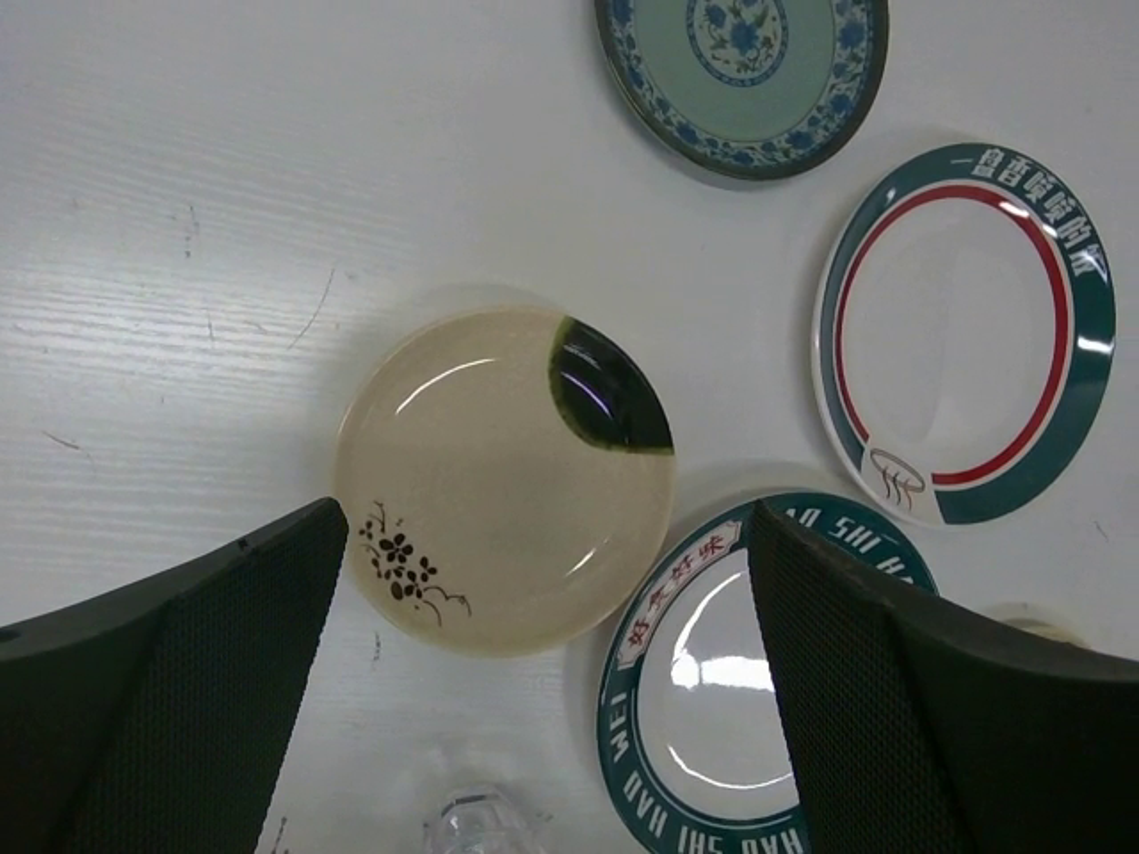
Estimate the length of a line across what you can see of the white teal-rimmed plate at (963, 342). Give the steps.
Actual size ≈ 19.5 cm
Endpoints: (926, 521), (1001, 148)
Size in pixels = √((1001 - 926)² + (521 - 148)²) = 380 px
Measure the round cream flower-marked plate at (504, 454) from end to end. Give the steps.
Actual size ≈ 15.0 cm
Endpoints: (504, 308), (504, 653)
Size in pixels = 653 - 308 = 345 px
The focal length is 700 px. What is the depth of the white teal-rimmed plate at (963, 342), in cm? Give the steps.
Distance = focal length × actual size / size in pixels = 700 × 19.5 / 380 = 35.9 cm
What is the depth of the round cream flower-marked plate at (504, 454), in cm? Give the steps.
Distance = focal length × actual size / size in pixels = 700 × 15.0 / 345 = 30.4 cm
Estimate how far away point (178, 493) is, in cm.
27.4
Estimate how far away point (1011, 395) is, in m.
0.388
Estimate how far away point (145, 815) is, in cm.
8.1
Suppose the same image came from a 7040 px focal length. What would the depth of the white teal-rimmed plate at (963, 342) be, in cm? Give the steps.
Distance = focal length × actual size / size in pixels = 7040 × 19.5 / 380 = 361.3 cm
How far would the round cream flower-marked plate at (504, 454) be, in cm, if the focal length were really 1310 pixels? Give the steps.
Distance = focal length × actual size / size in pixels = 1310 × 15.0 / 345 = 57.0 cm
